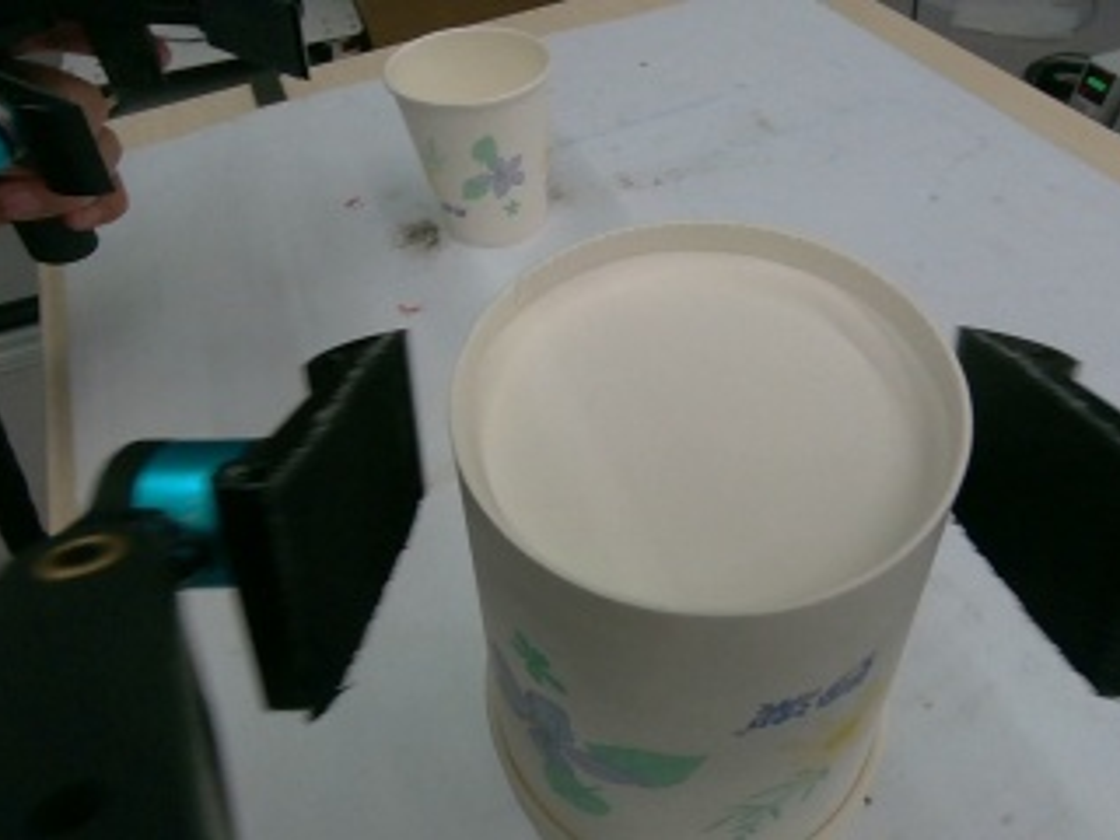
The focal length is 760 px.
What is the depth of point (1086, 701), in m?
0.23
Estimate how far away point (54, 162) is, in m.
0.18
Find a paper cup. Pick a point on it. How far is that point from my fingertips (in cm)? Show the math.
Where the fingertips would meet: at (679, 463), depth ≈ 11.2 cm
Paper cup: at (467, 75), depth ≈ 35.6 cm
Ahead = object depth - fingertip depth = 35.6 - 11.2 = 24.4 cm
Right of the fingertips ≈ -8.0 cm
Down from the fingertips ≈ -16.8 cm
Straight-line distance = √(ahead² + right² + down²) = √(24.4² + (-8.0)² + (-16.8)²) = 30.7 cm
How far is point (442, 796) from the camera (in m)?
0.22
